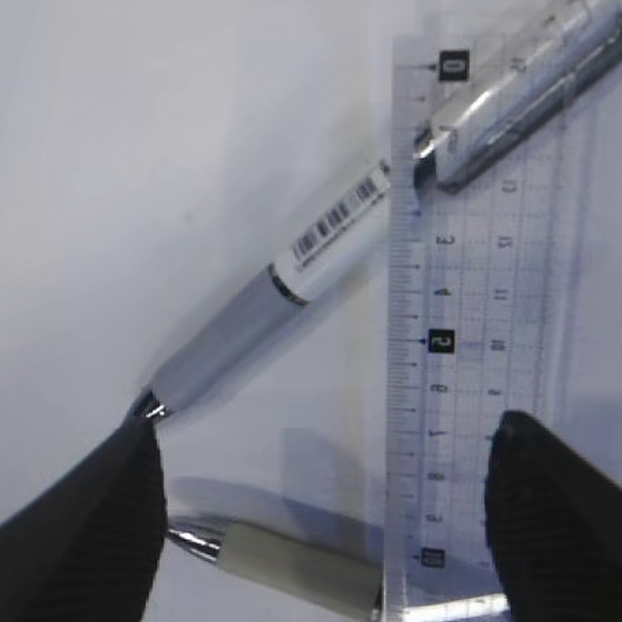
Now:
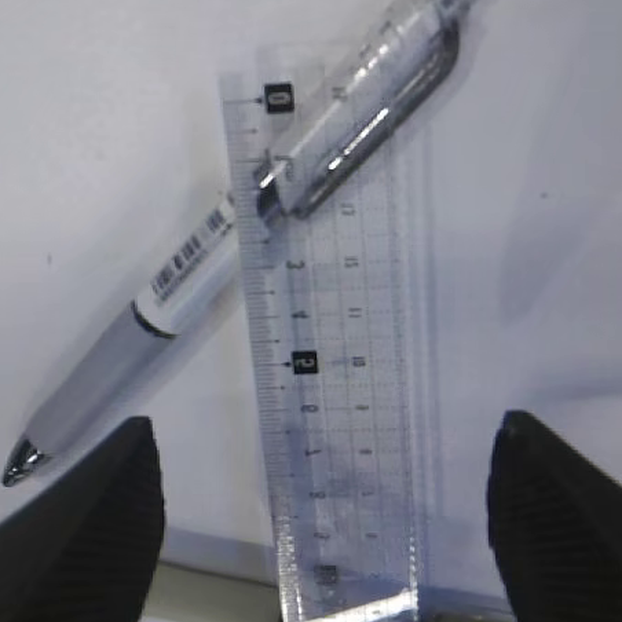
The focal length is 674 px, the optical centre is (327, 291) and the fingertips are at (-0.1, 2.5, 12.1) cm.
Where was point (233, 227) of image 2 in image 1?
[385, 197]
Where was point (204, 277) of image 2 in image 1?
[348, 246]
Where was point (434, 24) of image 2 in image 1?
out of view
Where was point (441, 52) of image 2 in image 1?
out of view
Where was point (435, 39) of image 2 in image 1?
out of view
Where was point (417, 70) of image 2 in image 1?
[602, 44]
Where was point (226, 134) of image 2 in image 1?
[392, 100]
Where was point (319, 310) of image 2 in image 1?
[463, 289]
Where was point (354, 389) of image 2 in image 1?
[488, 372]
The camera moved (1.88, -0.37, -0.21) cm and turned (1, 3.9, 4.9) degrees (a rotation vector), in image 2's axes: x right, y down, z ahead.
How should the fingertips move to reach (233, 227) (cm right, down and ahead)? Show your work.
Match in image 1: (385, 197)
Lens distortion: small
With the camera's turn undone = (385, 197) rotated by (-1, -3.9, -4.9) degrees = (331, 207)
Parallax in x = 331 - 233 = 98 px
Pixels from centre = 331 - 327 = 4 px
Depth = (focal length * move right - pixels from centre * move ahead) / parallax = (674 * 1.88 - 4 * (-0.21)) / 98 = (1267.12 - (-0.84)) / 98 = 1267.96 / 98 = 12.9 cm
Right of the camera = (x - centre x) * depth / focal length = (233 - 327) * 12.9 / 674 = -1.8 cm
Down from the camera = (y - centre y) * depth / focal length = (227 - 291) * 12.9 / 674 = -1.2 cm
Offset = (right, down, depth) - fingertips = (-1.8, -1.2, 12.9) - (-0.1, 2.5, 12.1) = (-1.7, -3.7, 0.8) cm
Would the fingertips close on that exact spot? no
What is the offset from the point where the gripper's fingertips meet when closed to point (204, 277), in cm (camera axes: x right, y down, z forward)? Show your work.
Match in image 1: (348, 246)
Lens distortion: small
With the camera's turn undone = (348, 246) rotated by (-1, -3.9, -4.9) degrees = (299, 258)
Parallax in x = 299 - 204 = 95 px
Pixels from centre = 299 - 327 = -28 px
Depth = (focal length * move right - pixels from centre * move ahead) / parallax = (674 * 1.88 - (-28) * (-0.21)) / 95 = (1267.12 - 5.88) / 95 = 1261.24 / 95 = 13.3 cm
Right of the camera = (x - centre x) * depth / focal length = (204 - 327) * 13.3 / 674 = -2.4 cm
Down from the camera = (y - centre y) * depth / focal length = (277 - 291) * 13.3 / 674 = -0.3 cm
Offset = (right, down, depth) - fingertips = (-2.4, -0.3, 13.3) - (-0.1, 2.5, 12.1) = (-2.3, -2.8, 1.2) cm
Would the fingertips close on that exact spot? no
